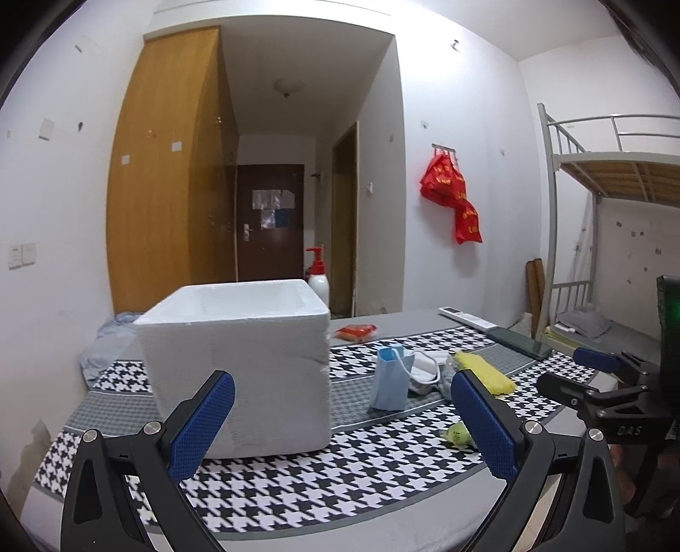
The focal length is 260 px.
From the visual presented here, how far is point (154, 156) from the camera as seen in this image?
1.12 m

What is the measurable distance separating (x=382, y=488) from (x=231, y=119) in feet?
11.02

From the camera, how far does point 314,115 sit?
2.95 meters

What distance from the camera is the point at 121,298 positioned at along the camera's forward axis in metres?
1.18

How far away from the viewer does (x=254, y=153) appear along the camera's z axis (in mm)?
3558

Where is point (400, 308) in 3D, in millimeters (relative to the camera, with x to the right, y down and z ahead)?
(382, 205, 1618)

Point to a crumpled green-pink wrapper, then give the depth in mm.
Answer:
[459, 434], 225 mm

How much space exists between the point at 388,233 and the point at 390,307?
0.50 metres

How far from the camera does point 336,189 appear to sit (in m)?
2.88

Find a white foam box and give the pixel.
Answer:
[237, 365]

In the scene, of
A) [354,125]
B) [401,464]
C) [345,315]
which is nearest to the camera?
[401,464]

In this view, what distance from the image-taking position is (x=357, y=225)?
229.7 centimetres

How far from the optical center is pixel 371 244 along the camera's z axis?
202.5 centimetres

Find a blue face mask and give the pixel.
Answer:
[391,378]

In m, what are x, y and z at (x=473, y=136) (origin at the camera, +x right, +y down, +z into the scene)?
(0.985, -1.070, 1.578)

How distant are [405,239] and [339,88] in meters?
1.93

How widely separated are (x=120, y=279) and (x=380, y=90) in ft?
7.33

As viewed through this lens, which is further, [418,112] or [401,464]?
[418,112]

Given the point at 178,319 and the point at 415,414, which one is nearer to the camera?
the point at 178,319

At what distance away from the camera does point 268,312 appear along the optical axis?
21.2 cm

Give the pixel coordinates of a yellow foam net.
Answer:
(485, 372)
